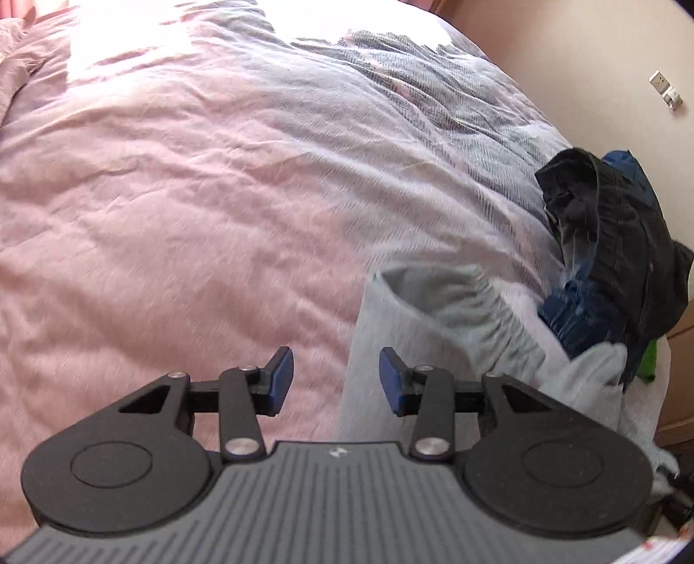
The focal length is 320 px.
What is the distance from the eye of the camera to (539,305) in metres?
0.391

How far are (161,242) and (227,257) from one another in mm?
65

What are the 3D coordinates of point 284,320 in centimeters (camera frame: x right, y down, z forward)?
(-4.6, 3.8, 27.7)

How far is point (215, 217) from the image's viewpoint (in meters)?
0.295

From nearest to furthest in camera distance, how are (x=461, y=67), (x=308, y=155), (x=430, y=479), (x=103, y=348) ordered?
(x=430, y=479)
(x=103, y=348)
(x=308, y=155)
(x=461, y=67)

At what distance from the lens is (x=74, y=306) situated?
8.30 inches

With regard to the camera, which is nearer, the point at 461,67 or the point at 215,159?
the point at 215,159

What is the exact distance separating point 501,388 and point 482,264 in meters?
0.327

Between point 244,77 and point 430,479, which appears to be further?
point 244,77

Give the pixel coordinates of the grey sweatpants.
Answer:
(434, 321)

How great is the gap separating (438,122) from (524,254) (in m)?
0.275

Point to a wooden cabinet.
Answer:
[681,369]

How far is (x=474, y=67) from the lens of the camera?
0.647m

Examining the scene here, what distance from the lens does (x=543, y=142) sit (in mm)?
584

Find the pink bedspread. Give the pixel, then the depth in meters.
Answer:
[174, 217], 0.277 meters

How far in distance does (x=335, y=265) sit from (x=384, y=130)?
232 millimetres

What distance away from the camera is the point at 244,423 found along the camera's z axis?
0.069 metres

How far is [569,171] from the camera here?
1.330 feet

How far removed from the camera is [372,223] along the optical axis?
0.350 metres

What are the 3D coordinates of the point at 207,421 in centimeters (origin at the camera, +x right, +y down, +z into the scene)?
(-10.2, 11.4, 22.4)
